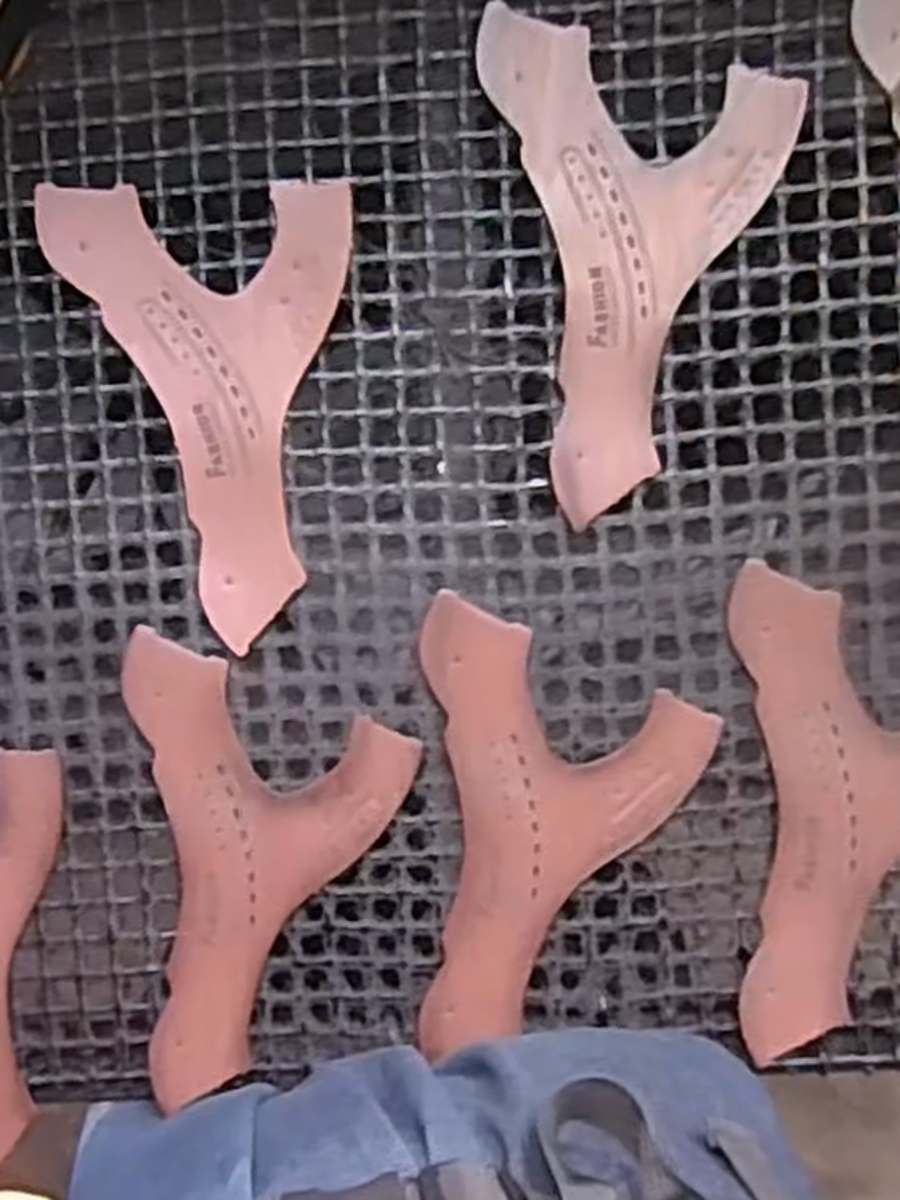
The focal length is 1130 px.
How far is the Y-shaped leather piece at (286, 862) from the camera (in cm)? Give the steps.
Edges: (163, 637), (163, 1112)
Actual size ≈ 22.5 cm
Apparent size = 1112 − 637 = 475 px
Depth = focal length × actual size ÷ apparent size = 1130 × 22.5 ÷ 475 = 53.5 cm
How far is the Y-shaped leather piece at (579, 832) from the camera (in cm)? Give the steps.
Edges: (443, 592), (443, 1058)
Actual size ≈ 21.7 cm
Apparent size = 1058 − 592 = 466 px
Depth = focal length × actual size ÷ apparent size = 1130 × 21.7 ÷ 466 = 52.6 cm
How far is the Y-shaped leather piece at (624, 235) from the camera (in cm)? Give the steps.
Edges: (581, 25), (581, 530)
Actual size ≈ 22.5 cm
Apparent size = 530 − 25 = 505 px
Depth = focal length × actual size ÷ apparent size = 1130 × 22.5 ÷ 505 = 50.3 cm
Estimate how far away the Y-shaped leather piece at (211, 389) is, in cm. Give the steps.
Edges: (271, 191), (271, 623)
Actual size ≈ 19.7 cm
Apparent size = 623 − 191 = 432 px
Depth = focal length × actual size ÷ apparent size = 1130 × 19.7 ÷ 432 = 51.5 cm
